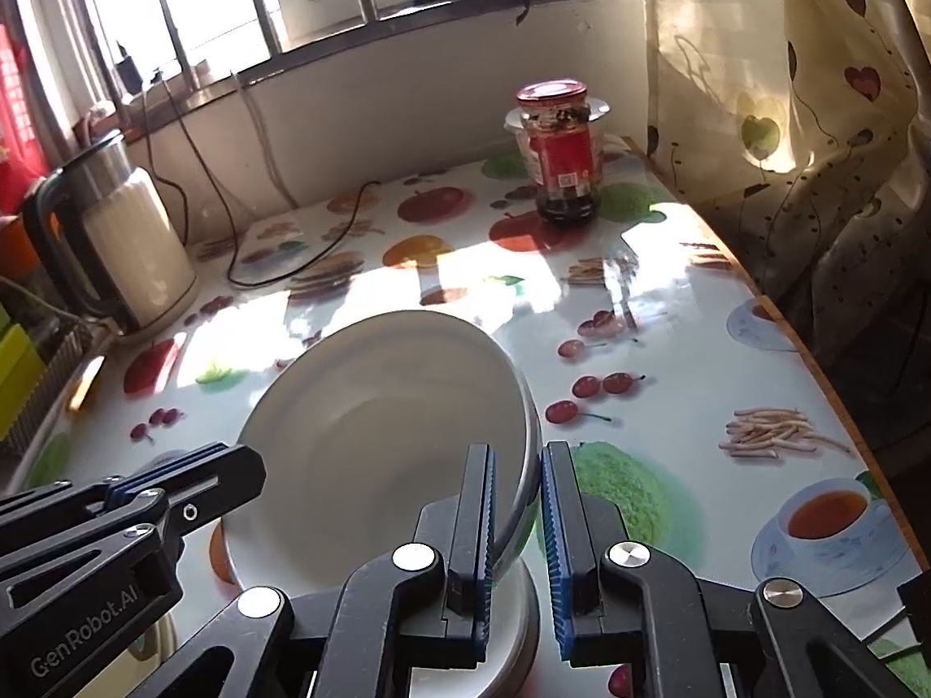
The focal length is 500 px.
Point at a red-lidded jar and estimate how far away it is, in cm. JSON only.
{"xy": [553, 114], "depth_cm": 41.6}
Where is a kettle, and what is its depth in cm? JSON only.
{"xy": [97, 224], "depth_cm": 40.3}
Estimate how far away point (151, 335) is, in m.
0.493
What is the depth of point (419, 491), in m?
0.149
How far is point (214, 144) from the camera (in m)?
0.604
